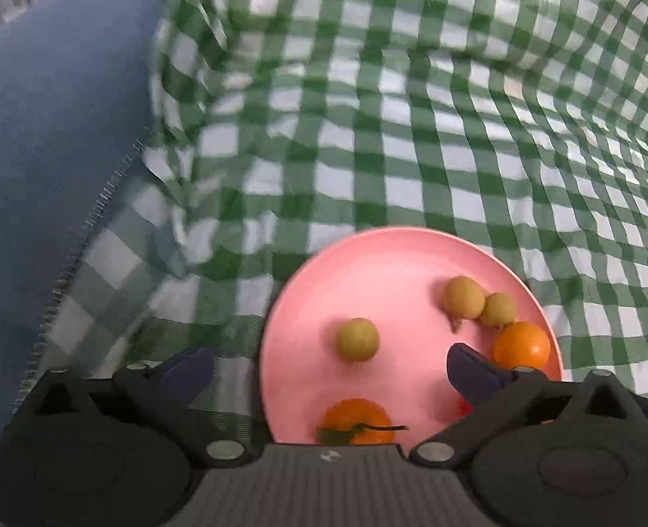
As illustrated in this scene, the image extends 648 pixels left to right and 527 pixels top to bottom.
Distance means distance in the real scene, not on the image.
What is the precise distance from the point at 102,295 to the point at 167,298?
48mm

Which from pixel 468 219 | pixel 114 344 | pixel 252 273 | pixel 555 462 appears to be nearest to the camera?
pixel 555 462

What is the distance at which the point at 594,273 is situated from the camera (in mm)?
271

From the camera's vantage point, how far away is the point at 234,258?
24.1cm

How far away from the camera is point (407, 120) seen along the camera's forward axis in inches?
13.83

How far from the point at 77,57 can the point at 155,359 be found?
20.6 cm

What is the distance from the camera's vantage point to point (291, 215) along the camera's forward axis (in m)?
0.271

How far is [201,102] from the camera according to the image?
1.067 feet

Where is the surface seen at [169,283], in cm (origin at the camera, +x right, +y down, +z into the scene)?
(-10.2, 1.4, 22.1)

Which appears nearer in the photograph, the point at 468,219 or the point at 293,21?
the point at 468,219

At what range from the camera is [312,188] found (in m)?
0.287

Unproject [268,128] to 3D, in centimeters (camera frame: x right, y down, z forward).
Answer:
(-5.2, -12.4, 31.1)

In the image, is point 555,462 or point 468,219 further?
point 468,219

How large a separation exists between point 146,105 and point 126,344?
18.3cm

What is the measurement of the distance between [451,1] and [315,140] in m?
0.268

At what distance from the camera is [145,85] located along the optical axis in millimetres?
231

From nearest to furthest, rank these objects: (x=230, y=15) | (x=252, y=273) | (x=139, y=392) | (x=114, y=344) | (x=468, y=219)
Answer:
(x=139, y=392) → (x=114, y=344) → (x=252, y=273) → (x=468, y=219) → (x=230, y=15)

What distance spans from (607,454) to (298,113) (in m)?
0.343

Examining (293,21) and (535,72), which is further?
(535,72)

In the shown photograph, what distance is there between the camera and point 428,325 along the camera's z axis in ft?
0.761

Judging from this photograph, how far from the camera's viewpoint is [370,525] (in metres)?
0.042

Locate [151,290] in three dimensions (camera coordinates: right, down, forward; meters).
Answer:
(-0.115, 0.018, 0.219)

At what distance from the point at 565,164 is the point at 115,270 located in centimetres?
47.1
